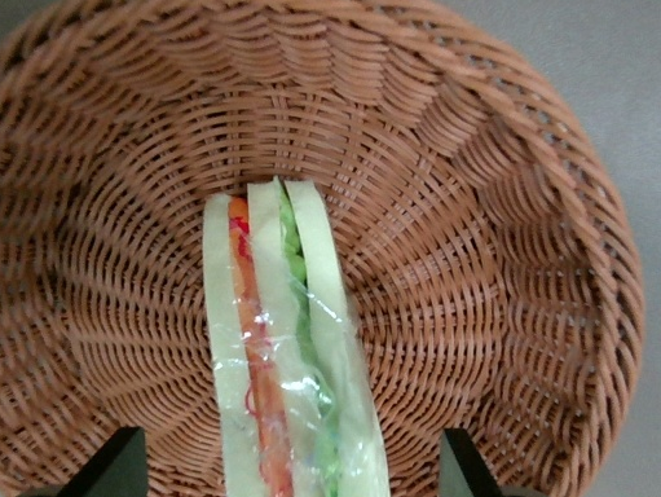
- Depth to the basket @ (487, 215), please. Answer in meters. Digits only.
= 0.217
- I'm wondering how far the basket @ (487, 215) is from the surface at (418, 278). Answer in meters. Digits only.
= 0.040
- Determine whether the sandwich @ (285, 397) is positioned farther from the camera than the surface at (423, 254).
= no
- Less than 0.3 meters from the camera: is that where the surface at (452, 30) is?
= yes
- ok so the surface at (216, 306) and the surface at (142, 492), which one is further away from the camera in this shot
= surface at (216, 306)
- Which lies at the greater depth: the surface at (418, 278) or the surface at (211, 45)?
= surface at (418, 278)
